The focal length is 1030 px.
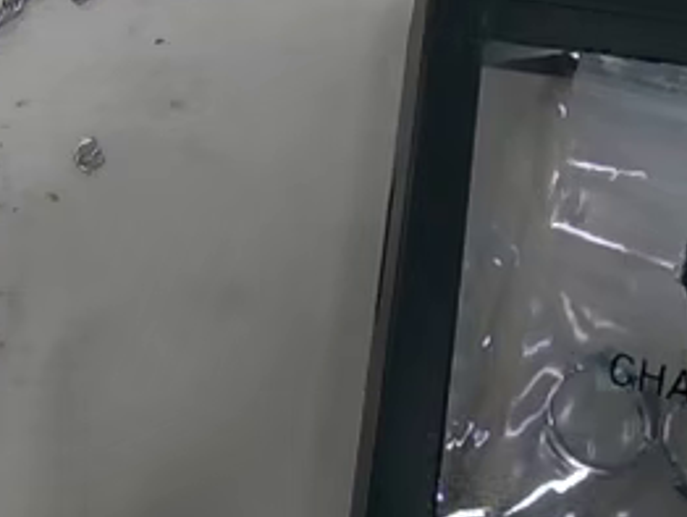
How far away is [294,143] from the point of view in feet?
0.382

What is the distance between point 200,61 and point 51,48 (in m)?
0.018

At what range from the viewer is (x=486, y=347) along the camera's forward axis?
11.1 cm

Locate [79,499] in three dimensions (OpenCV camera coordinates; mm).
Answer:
(-28, 25, 106)

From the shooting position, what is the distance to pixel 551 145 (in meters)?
0.116

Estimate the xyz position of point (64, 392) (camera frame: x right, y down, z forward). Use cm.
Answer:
(-3.0, 1.4, 10.9)

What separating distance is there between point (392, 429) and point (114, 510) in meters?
0.031

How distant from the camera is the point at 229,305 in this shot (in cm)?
11.2

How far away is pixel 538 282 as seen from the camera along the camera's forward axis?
113 millimetres

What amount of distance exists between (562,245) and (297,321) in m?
0.030

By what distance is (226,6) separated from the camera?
0.392ft

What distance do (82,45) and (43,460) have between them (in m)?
0.047

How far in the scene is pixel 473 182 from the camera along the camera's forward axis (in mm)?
115

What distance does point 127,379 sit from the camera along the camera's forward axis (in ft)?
0.360

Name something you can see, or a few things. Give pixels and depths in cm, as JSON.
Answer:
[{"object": "case", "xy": [601, 261], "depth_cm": 11.3}]
